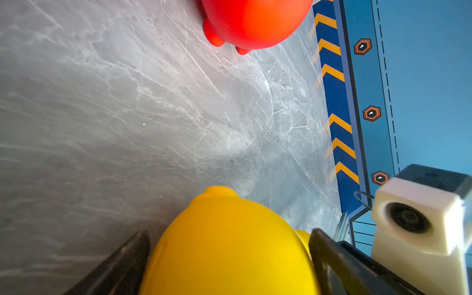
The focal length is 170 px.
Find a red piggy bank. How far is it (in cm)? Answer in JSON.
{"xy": [249, 23], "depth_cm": 13.9}
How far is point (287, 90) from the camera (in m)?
0.32
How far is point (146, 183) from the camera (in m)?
0.12
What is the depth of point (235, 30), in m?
0.15
